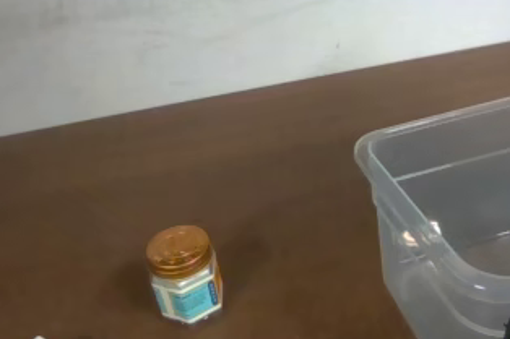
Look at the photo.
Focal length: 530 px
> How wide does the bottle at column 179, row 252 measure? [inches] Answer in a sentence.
It's about 1.6 inches across.
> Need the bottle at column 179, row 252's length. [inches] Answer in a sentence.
It's about 2.4 inches long.
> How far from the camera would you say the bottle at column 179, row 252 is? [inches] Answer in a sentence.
Its depth is about 12.3 inches.
